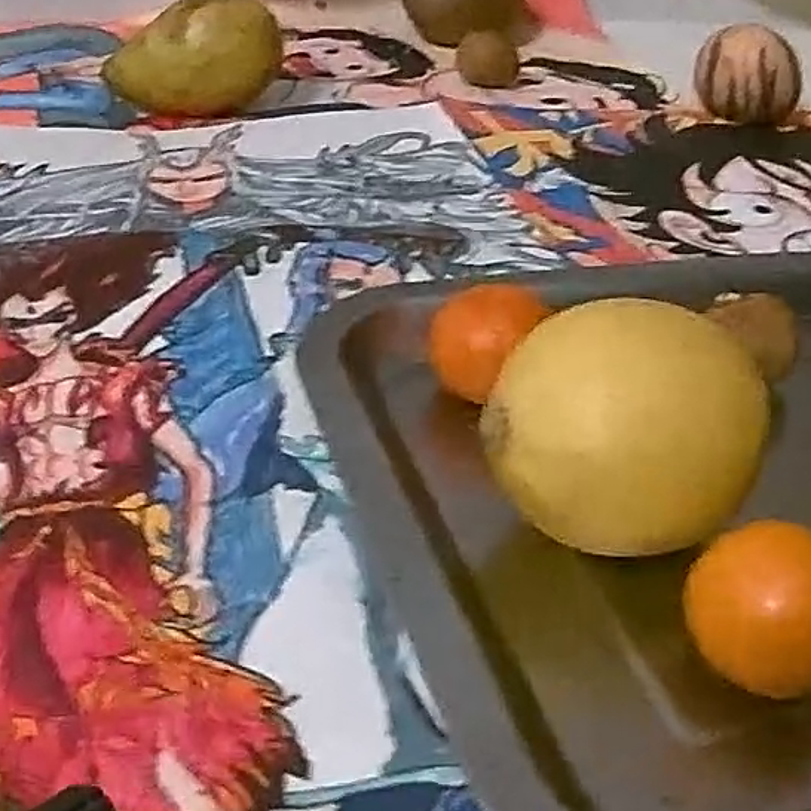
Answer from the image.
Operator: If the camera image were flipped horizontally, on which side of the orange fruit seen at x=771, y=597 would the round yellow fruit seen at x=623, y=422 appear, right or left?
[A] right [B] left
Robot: [A]
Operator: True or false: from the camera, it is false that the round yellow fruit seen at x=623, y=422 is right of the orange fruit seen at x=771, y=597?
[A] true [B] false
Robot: [A]
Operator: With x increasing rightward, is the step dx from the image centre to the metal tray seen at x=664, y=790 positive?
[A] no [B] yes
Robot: [B]
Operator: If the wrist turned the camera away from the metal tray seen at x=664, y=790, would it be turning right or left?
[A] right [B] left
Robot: [B]
